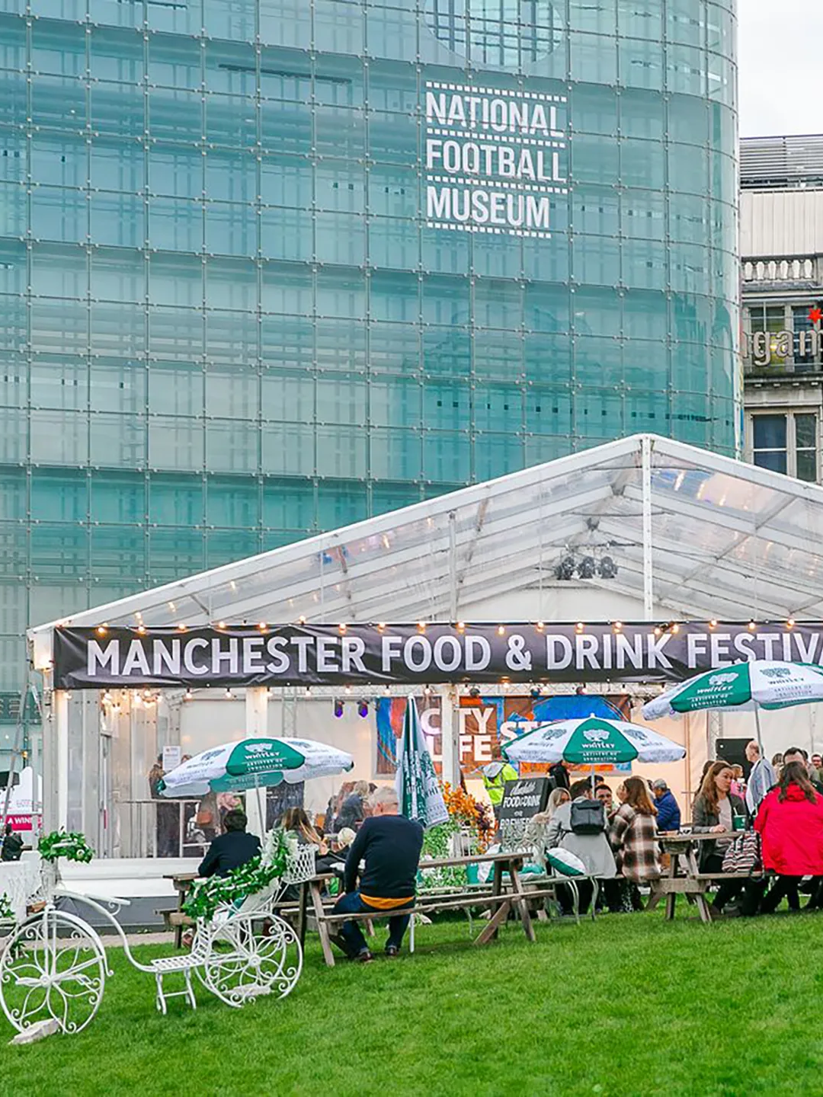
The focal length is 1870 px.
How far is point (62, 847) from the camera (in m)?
13.320
